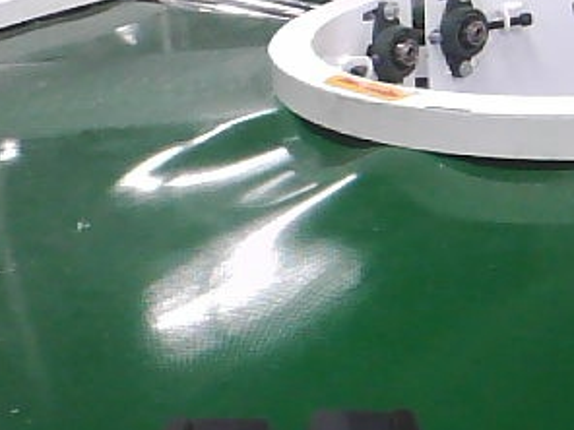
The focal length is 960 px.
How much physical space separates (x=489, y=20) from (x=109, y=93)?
449 millimetres

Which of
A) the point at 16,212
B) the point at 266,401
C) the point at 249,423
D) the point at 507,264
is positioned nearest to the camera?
the point at 249,423

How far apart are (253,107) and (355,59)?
199mm

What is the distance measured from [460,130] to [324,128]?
0.137 meters

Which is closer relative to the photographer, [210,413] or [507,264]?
[210,413]

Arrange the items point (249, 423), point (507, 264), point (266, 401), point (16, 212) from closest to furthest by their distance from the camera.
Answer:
1. point (249, 423)
2. point (266, 401)
3. point (507, 264)
4. point (16, 212)

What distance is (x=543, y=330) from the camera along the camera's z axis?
436mm

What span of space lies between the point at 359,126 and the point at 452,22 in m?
0.425

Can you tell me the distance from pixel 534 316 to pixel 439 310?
0.147 feet

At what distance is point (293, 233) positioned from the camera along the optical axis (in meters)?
0.566

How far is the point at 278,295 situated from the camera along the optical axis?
0.495 metres

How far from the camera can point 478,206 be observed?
1.878 ft

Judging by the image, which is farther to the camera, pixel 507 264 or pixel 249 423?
pixel 507 264

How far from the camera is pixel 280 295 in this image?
0.495 metres

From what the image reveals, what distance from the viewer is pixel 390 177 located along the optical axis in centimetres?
63.1

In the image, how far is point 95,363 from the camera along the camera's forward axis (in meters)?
0.454

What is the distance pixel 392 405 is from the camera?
39.5cm

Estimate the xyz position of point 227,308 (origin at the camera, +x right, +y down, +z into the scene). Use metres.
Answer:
(-0.030, 0.048, 0.488)

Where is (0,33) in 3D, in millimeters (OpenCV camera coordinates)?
(-369, -234, 1245)

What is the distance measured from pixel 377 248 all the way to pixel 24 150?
365 mm

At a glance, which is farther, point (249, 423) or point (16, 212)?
point (16, 212)

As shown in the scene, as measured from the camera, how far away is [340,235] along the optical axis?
1.824ft

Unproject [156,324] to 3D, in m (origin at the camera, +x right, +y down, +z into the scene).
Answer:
(-0.066, 0.056, 0.483)
